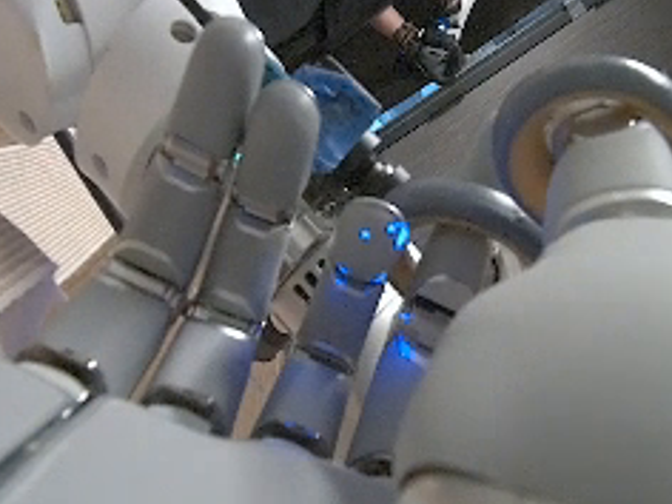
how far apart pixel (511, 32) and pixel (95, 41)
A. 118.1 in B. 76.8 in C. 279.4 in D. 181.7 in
B.
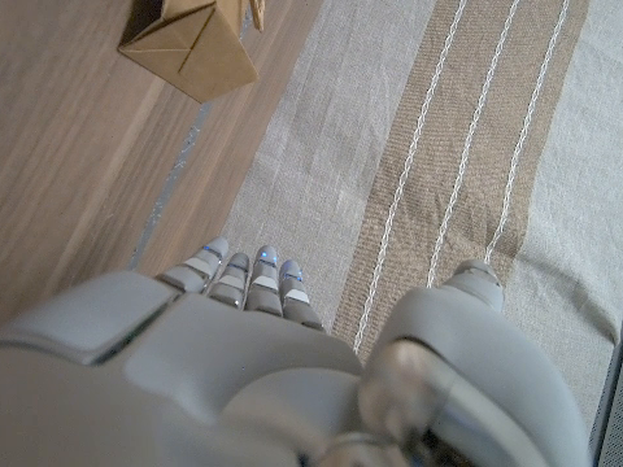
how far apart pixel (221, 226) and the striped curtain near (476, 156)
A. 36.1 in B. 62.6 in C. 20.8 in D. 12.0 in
C.
